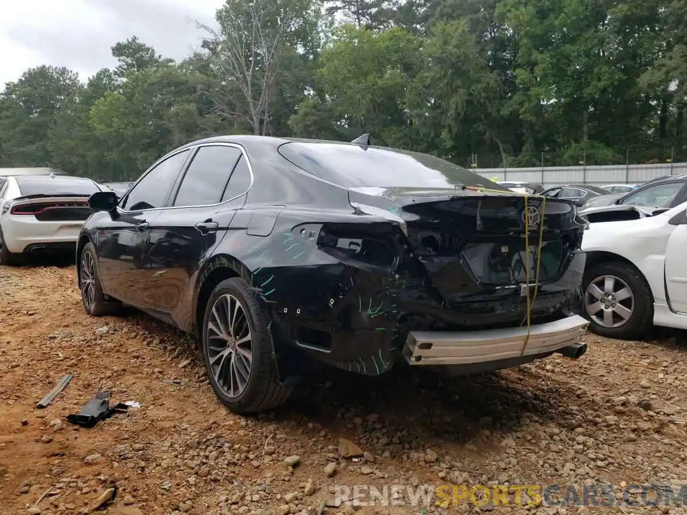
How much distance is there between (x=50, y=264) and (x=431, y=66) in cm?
3675

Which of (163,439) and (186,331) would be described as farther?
(186,331)

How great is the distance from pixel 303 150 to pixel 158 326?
2.41 meters

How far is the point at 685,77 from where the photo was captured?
3004 centimetres

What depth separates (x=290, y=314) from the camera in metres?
2.81

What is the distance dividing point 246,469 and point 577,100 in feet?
130

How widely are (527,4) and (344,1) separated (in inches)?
903

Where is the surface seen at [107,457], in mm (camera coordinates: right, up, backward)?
(-1108, -941, -2789)

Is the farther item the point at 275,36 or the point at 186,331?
the point at 275,36

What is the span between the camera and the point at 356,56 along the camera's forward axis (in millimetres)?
45040

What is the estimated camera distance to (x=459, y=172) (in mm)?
3879

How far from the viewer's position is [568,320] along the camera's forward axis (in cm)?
317

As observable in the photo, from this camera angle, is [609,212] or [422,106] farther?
[422,106]

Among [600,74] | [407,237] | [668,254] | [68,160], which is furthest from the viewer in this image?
[68,160]

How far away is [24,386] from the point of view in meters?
3.70

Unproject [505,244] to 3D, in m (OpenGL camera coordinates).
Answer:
(0.78, 0.06, -2.86)

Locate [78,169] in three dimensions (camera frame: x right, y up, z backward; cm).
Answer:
(-3180, 1051, -7104)

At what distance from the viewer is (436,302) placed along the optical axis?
2.67m

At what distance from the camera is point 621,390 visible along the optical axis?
385 cm

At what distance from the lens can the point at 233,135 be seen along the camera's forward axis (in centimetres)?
388

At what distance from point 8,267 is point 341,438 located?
7527mm

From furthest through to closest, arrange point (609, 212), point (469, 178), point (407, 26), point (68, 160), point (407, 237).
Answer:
point (68, 160) → point (407, 26) → point (609, 212) → point (469, 178) → point (407, 237)

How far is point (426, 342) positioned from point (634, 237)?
323 centimetres
